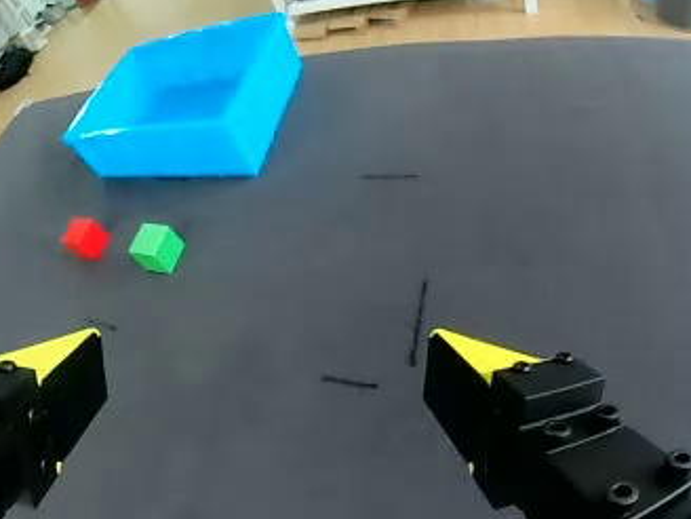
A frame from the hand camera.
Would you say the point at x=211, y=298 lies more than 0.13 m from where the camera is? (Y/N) Y
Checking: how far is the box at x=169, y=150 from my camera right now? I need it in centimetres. ~37.8 cm
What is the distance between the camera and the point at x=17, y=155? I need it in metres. ~0.569 m
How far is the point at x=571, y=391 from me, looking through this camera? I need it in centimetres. ~7.5 cm
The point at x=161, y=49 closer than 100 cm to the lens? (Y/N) Y
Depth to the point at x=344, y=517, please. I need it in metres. ~0.228 m
